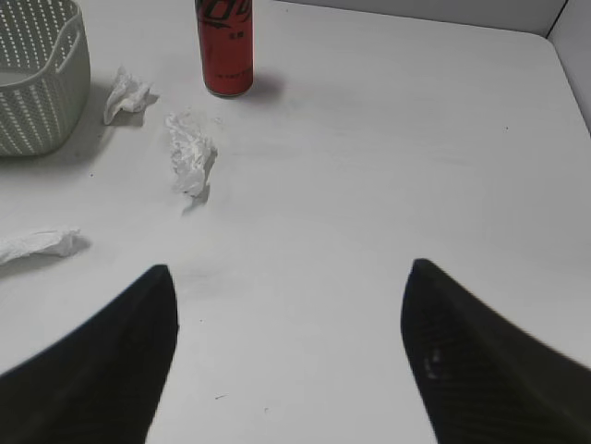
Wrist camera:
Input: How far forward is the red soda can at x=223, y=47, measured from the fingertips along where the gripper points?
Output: 36.4 centimeters
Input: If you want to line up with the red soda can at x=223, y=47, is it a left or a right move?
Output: left
